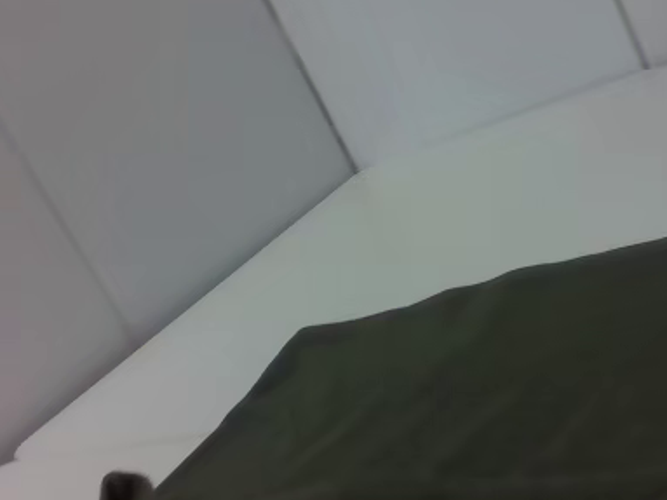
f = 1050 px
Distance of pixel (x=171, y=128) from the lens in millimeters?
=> The distance between the camera and pixel (x=171, y=128) comes out to 1163 millimetres.
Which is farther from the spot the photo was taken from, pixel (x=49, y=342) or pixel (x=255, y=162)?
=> Ranking pixel (x=49, y=342) and pixel (x=255, y=162) by depth, the farther comes out as pixel (x=255, y=162).
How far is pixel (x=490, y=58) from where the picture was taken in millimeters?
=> Measured from the camera, pixel (x=490, y=58) is 1174 millimetres away.
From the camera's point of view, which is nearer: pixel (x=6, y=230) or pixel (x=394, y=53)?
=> Of pixel (x=6, y=230) and pixel (x=394, y=53), the camera is closer to pixel (x=6, y=230).
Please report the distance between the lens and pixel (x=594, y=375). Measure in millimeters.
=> The distance between the camera and pixel (x=594, y=375) comes out to 514 millimetres.
